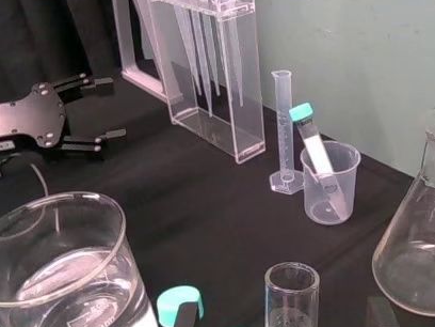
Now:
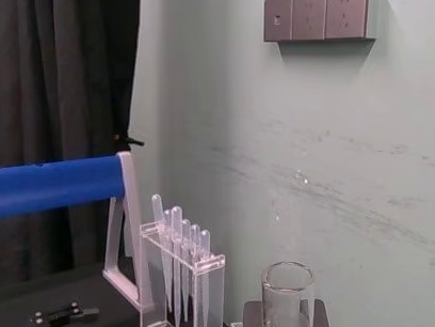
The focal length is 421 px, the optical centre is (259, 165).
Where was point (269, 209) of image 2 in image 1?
out of view
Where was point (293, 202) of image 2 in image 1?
out of view
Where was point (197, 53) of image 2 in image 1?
out of view
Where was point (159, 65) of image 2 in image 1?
out of view
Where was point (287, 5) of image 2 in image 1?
out of view
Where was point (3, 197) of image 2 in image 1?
out of view
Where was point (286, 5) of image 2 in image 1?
out of view
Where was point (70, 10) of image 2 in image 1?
out of view
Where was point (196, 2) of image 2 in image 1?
out of view
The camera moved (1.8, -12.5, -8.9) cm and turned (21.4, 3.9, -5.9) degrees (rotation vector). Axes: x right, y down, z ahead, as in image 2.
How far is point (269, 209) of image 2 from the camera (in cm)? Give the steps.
In image 1: out of view, so can't triangulate
Depth ≈ 101.3 cm
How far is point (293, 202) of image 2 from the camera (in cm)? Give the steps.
In image 1: out of view, so can't triangulate
Depth ≈ 94.5 cm
